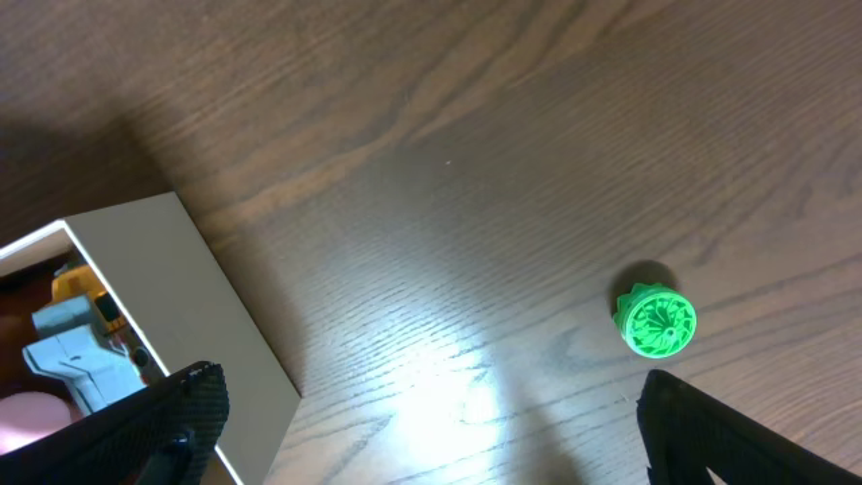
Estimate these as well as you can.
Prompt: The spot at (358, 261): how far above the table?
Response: The spot at (358, 261) is 0.0 cm above the table.

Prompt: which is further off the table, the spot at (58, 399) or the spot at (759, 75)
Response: The one that's higher is the spot at (58, 399).

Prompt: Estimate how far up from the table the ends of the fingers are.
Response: To bring its tips level with the table, the hand must descend 22.8 cm.

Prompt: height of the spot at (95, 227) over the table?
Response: Relative to the table, the height of the spot at (95, 227) is 8.5 cm.

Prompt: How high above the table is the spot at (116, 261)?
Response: The spot at (116, 261) is 8.7 cm above the table.

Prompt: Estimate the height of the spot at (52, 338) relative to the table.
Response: Measured up from the table, the spot at (52, 338) is at 7.9 cm.

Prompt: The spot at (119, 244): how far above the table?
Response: Relative to the table, the height of the spot at (119, 244) is 7.8 cm.

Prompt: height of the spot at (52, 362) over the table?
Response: Relative to the table, the height of the spot at (52, 362) is 7.9 cm.

